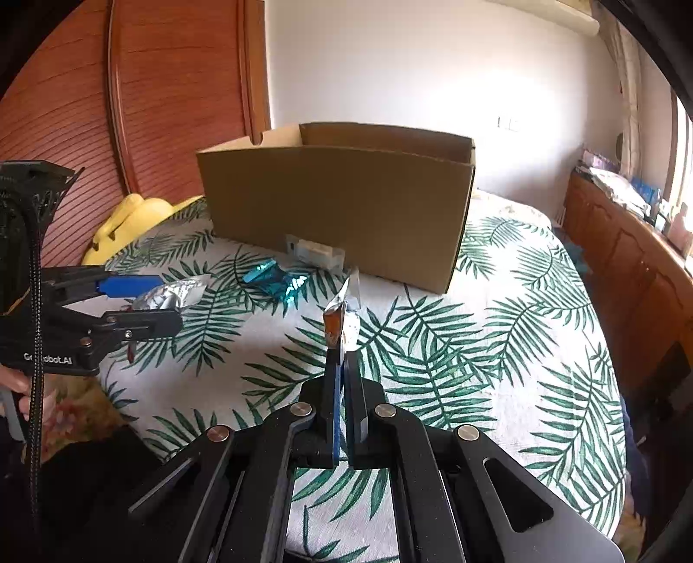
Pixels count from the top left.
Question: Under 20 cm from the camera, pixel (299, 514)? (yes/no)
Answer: Yes

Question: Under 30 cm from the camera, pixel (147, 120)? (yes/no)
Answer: No

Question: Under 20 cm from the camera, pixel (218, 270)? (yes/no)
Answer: No

